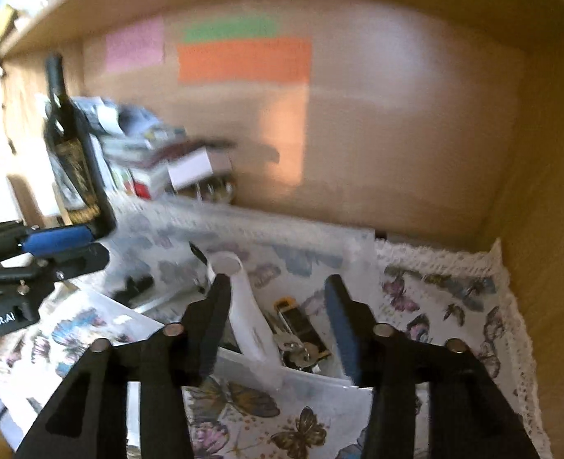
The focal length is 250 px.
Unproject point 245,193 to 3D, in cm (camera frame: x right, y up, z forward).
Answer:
(-6.0, 5.8, 41.1)

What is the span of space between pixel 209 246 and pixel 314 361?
19.9 centimetres

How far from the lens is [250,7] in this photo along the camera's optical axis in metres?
0.241

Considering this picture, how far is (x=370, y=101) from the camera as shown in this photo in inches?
11.30

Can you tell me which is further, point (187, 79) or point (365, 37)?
point (187, 79)

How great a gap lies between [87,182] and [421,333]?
449 mm

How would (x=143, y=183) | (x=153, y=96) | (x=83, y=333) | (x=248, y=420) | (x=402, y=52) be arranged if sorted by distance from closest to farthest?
(x=248, y=420) < (x=83, y=333) < (x=402, y=52) < (x=143, y=183) < (x=153, y=96)

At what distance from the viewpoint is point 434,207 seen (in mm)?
342

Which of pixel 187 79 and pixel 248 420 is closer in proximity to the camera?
pixel 248 420

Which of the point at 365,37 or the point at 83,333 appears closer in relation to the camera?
the point at 83,333

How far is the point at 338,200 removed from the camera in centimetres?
38.1

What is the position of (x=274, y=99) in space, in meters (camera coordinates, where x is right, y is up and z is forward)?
(-0.010, 0.177, 0.318)

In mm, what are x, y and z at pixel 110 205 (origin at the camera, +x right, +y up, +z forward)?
(-267, 34, 332)

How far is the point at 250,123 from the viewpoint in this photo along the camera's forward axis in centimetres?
34.5

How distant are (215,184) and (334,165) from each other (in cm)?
17.5

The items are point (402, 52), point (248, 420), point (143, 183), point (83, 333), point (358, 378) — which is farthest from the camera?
point (143, 183)

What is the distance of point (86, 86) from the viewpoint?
35.0 centimetres

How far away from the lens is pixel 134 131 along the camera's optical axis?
1.034ft

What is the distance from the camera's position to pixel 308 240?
1.110ft

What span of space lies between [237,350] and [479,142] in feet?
1.294

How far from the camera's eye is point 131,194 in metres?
0.328

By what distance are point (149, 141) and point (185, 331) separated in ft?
1.033
